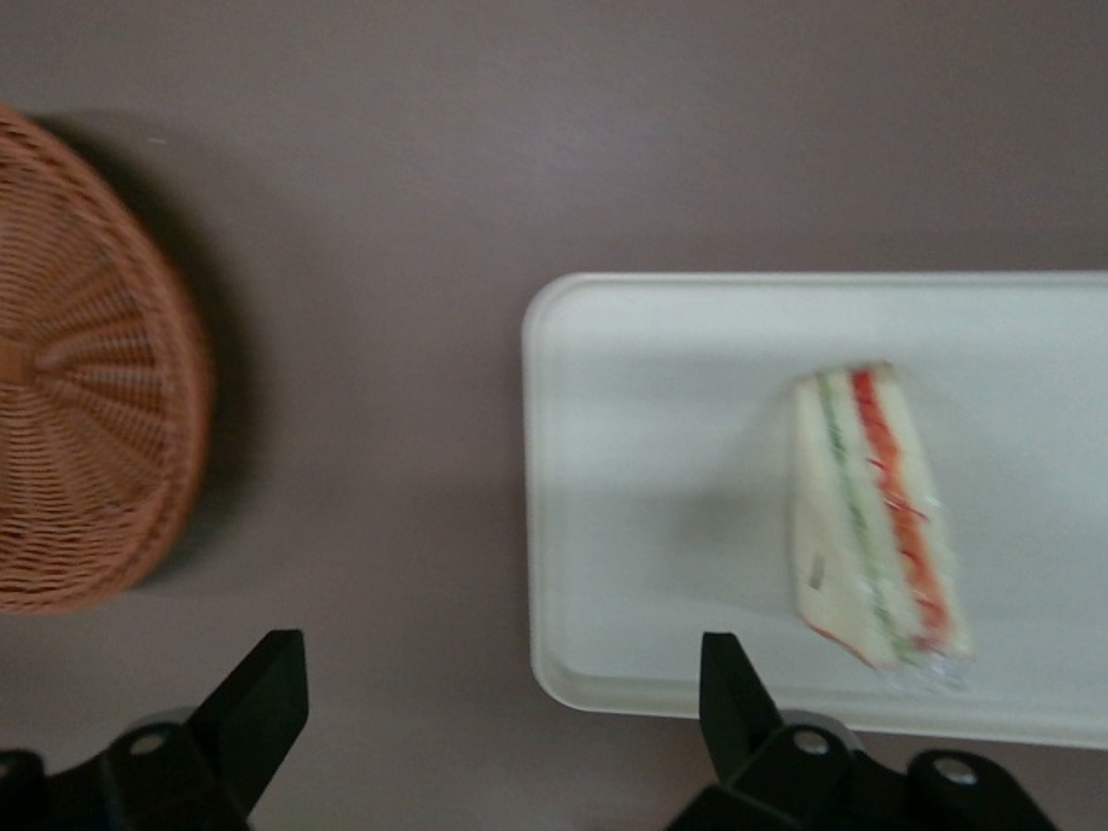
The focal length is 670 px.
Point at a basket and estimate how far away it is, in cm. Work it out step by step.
Location: (106, 380)
Edges: (105, 187), (105, 598)
Apparent size = 598 - 187 = 411 px
True size: about 22.6 cm
Distance = focal length * true size / apparent size = 670 * 22.6 / 411 = 36.8 cm
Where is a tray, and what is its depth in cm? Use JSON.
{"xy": [660, 373], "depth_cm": 36.6}
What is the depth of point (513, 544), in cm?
40.6
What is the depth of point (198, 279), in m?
0.385
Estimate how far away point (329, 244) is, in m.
0.371
